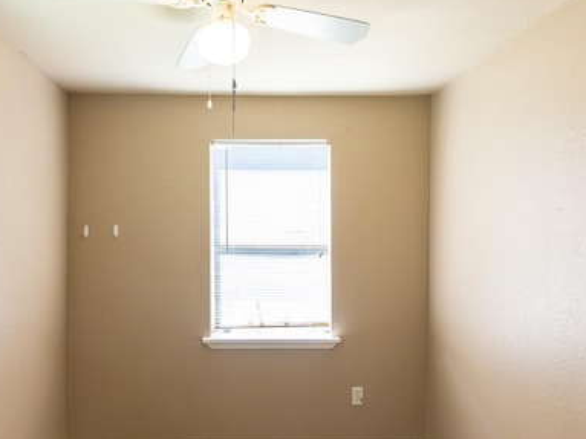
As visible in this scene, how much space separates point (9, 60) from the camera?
1813 millimetres

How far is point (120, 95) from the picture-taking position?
8.46ft

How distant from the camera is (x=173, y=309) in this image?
103 inches

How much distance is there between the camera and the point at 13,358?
1814 millimetres

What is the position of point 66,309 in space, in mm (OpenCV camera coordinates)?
(-1445, 575, 2466)

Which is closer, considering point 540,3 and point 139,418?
point 540,3

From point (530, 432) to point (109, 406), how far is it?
2.25 m

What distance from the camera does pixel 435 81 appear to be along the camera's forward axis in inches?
105

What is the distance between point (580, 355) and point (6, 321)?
2.35 m

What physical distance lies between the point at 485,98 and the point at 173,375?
7.74 feet

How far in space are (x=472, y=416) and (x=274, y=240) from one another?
144 centimetres

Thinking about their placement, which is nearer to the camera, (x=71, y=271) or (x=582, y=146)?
(x=582, y=146)

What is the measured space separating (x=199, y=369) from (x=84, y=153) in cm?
157

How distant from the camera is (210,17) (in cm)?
167

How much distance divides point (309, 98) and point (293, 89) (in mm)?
192

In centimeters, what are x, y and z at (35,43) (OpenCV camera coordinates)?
(-120, -82, 182)

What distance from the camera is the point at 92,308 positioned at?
2.51 meters

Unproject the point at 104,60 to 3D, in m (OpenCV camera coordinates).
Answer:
(-0.97, -0.81, 2.04)

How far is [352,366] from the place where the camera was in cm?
280

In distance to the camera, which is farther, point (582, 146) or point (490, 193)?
point (490, 193)

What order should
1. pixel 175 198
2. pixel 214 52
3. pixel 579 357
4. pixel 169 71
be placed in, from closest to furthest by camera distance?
pixel 214 52
pixel 579 357
pixel 169 71
pixel 175 198

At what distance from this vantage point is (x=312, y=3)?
5.50 feet

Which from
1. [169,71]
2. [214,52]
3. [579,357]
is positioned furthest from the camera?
[169,71]
